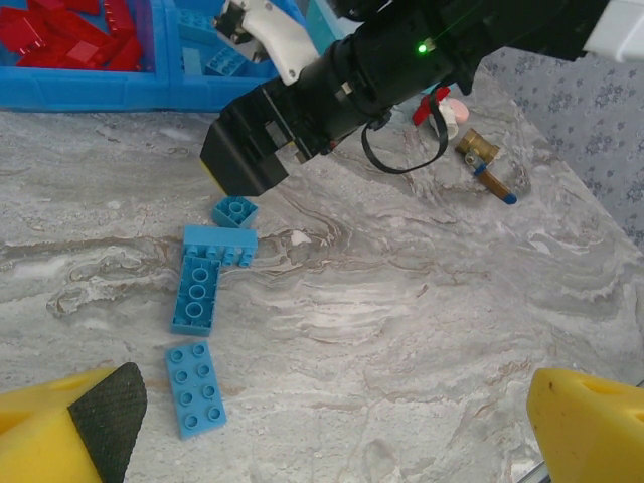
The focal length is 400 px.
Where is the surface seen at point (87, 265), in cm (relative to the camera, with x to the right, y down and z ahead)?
(-19.9, 1.9, 32.6)

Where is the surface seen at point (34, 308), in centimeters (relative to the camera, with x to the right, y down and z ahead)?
(-22.1, 5.0, 29.5)

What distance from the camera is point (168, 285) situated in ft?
1.120

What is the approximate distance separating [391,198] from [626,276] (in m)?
0.400

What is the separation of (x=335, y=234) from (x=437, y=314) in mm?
140

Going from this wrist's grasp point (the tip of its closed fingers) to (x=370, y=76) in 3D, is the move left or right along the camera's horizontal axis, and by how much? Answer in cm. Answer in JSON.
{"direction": "right", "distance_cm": 2.6}

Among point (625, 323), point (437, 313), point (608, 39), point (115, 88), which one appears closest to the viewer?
point (608, 39)

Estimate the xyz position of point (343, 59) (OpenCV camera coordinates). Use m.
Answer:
(0.011, -0.116, 0.250)

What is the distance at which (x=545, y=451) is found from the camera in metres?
0.087

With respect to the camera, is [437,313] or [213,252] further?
[437,313]

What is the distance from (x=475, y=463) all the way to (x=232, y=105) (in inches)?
14.31

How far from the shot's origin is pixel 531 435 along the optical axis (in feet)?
1.277

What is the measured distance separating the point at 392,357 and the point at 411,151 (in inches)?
12.38

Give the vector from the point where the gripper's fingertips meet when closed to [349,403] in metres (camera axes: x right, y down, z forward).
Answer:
(0.019, 0.105, 0.250)

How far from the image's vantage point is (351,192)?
1.580ft

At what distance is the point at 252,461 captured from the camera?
29.3 centimetres

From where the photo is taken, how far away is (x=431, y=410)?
36.6 cm

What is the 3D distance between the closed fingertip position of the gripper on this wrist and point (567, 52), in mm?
209

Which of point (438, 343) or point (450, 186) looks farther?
point (450, 186)

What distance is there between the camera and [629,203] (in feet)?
2.356

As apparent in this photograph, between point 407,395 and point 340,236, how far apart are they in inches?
6.93

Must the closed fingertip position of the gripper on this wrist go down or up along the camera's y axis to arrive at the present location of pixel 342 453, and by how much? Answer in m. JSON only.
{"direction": "down", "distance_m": 0.136}

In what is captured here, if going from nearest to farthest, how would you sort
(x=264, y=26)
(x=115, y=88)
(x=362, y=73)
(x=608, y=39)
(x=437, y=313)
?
(x=608, y=39)
(x=362, y=73)
(x=264, y=26)
(x=115, y=88)
(x=437, y=313)

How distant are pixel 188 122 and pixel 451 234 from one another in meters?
0.347

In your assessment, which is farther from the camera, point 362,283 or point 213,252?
point 362,283

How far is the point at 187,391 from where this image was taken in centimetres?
28.2

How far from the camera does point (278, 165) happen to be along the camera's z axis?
11.50 inches
